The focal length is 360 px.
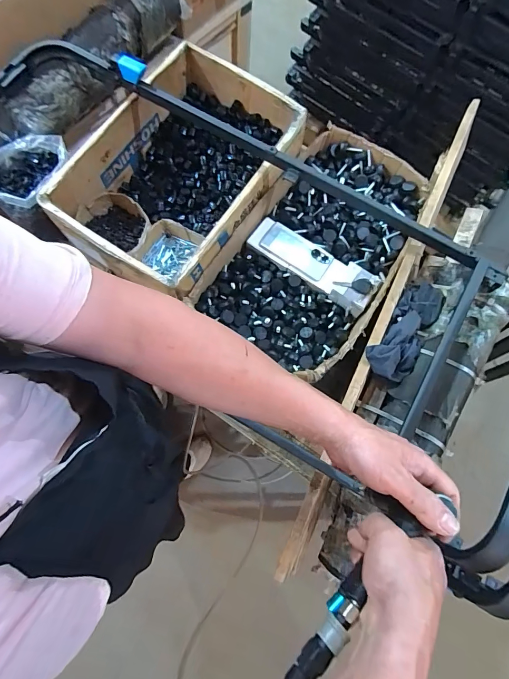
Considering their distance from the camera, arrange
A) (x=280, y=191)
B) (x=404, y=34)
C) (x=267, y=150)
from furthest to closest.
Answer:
(x=404, y=34), (x=280, y=191), (x=267, y=150)

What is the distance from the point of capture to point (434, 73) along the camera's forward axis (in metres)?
1.22

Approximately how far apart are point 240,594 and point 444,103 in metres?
1.96

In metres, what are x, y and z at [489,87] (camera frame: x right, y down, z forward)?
(0.757, -0.811, 1.161)

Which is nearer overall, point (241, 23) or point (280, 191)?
point (280, 191)

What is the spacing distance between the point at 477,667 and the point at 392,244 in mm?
1820

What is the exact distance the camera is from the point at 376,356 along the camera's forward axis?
64.9cm

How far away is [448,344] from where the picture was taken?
2.190 feet

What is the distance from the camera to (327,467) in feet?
1.86

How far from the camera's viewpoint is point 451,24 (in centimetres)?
110.6

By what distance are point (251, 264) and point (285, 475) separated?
35.60 inches

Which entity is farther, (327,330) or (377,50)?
(377,50)

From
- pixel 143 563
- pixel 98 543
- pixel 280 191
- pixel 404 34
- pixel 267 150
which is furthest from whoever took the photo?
pixel 404 34

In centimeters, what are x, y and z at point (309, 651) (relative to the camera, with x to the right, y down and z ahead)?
(4.7, 26.9, 31.1)

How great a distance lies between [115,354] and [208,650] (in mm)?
1340

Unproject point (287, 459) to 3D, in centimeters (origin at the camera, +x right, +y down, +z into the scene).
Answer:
(7.4, 26.9, 80.6)

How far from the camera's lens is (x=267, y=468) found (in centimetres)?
140.4

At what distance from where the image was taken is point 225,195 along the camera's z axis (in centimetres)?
86.6

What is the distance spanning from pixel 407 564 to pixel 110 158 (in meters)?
0.93

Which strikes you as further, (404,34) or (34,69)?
(404,34)

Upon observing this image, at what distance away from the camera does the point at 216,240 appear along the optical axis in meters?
0.74

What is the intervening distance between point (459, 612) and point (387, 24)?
2.41m

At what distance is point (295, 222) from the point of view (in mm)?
870
